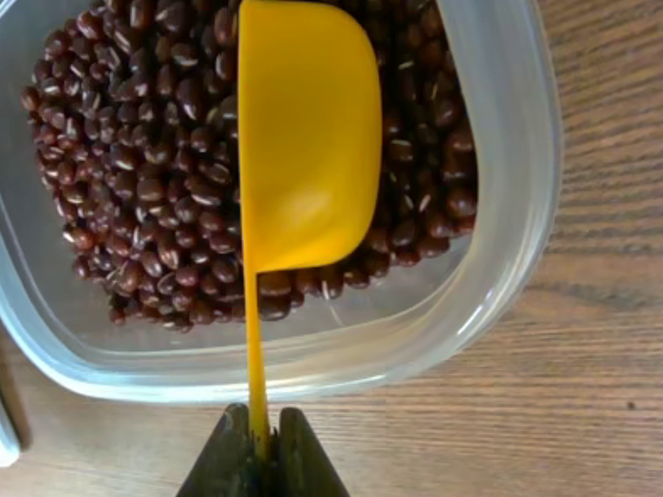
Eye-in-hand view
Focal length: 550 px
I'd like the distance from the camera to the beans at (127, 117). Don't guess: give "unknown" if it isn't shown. 6in
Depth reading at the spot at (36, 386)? 12in
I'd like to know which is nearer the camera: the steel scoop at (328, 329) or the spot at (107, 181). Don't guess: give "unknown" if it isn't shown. unknown
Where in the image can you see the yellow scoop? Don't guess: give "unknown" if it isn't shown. (306, 132)
